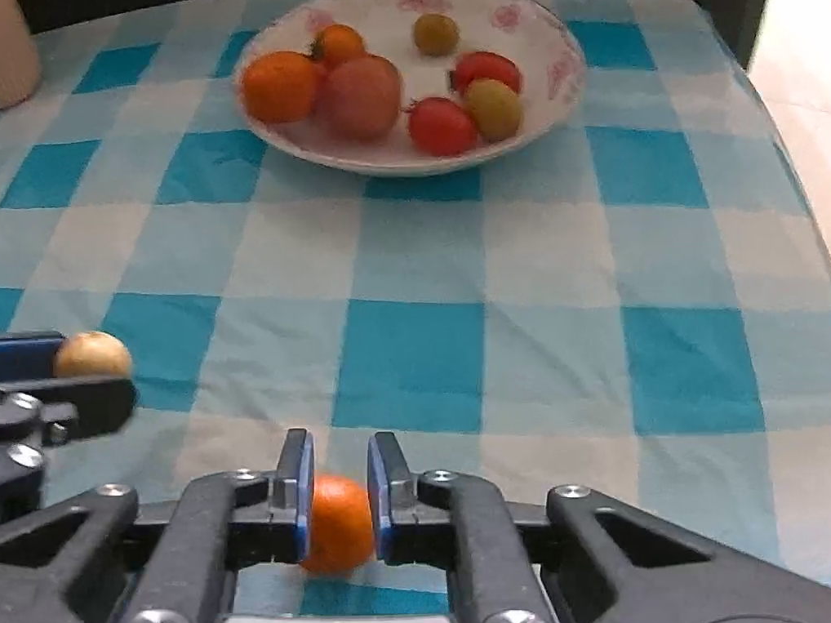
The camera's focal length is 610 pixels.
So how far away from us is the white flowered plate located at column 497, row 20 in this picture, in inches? 12.8 inches
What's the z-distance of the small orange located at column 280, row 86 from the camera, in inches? 10.6 inches
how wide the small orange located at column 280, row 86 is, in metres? 0.038 metres
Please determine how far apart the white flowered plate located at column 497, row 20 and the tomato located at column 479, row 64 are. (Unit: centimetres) 7.1 centimetres
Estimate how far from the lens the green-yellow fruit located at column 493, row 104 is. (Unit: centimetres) 26.3 centimetres
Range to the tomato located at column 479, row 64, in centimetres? 28.0 centimetres
